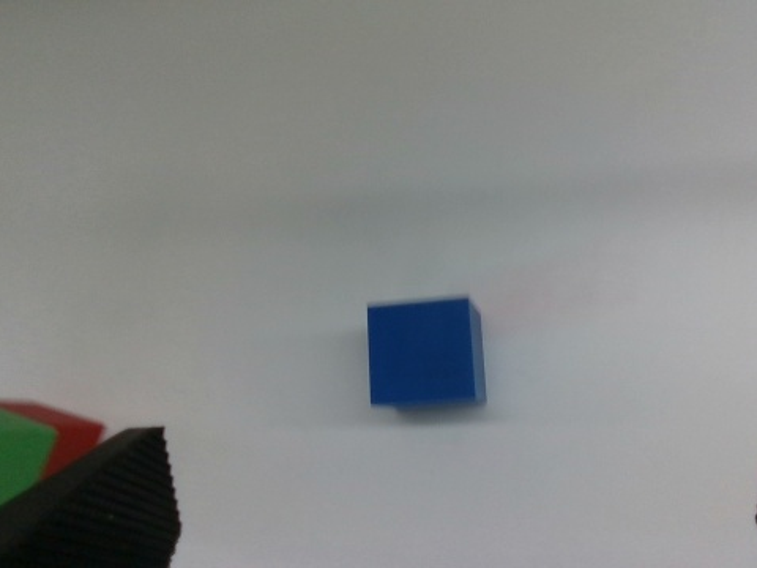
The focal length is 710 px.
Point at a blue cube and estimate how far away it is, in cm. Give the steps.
Pixel: (428, 369)
Opposite edges: (423, 302), (428, 405)
Size in the image = √((428 − 423)² + (405 − 302)²) = 103 px
Actual size ≈ 4.8 cm
Depth = focal length × actual size ÷ size in the image = 710 × 4.8 ÷ 103 = 33.1 cm
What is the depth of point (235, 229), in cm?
41.9
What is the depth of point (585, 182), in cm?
39.3
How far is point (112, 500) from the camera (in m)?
0.097
